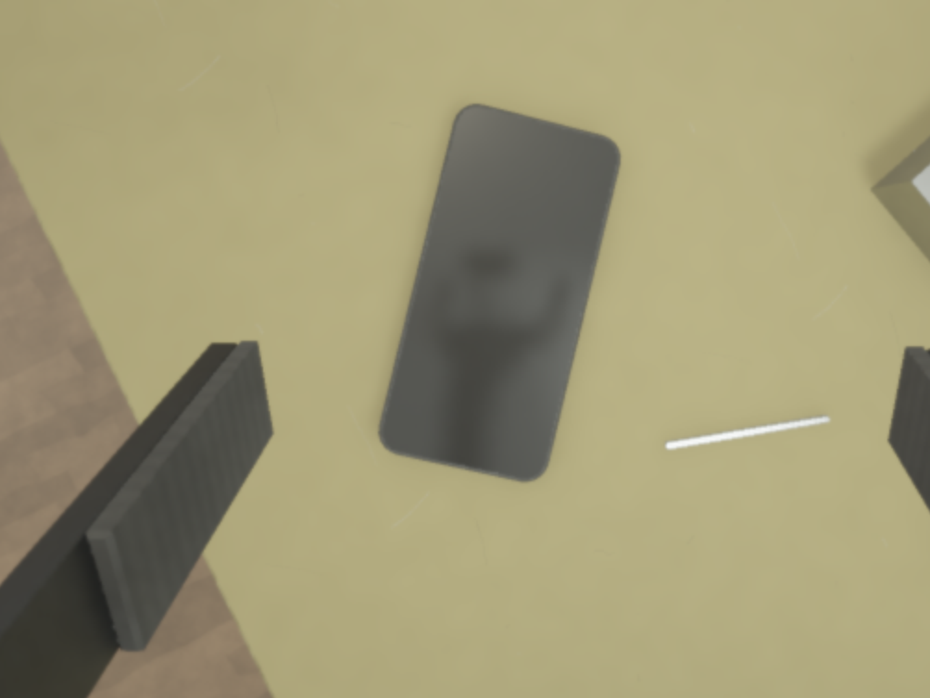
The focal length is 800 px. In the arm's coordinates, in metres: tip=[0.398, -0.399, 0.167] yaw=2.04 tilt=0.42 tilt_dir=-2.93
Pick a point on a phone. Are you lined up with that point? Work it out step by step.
Phone: pixel (499, 293)
Going straight down, the gripper lands at: (516, 301)
Error right in the picture ≈ -0.008 m
Error up in the picture ≈ 0.004 m
Picture right, in the arm's axes = (cos(yaw), sin(yaw)) = (cos(2.04), sin(2.04)) = (-0.452, 0.892)
Picture up, in the arm's axes = (-sin(yaw), cos(yaw)) = (-0.892, -0.452)
Move = error right × picture right + error up × picture up = -0.008 × (-0.452, 0.892) + 0.004 × (-0.892, -0.452) = (0.000, -0.009) m
Target = tip + move = (0.398, -0.399) + (0.000, -0.009) = (0.398, -0.408) m
Distance to move = √(0.000² + (-0.009)²) = 0.009 m
Lined up (within 0.02 m)? 0.009 < 0.02, so yes
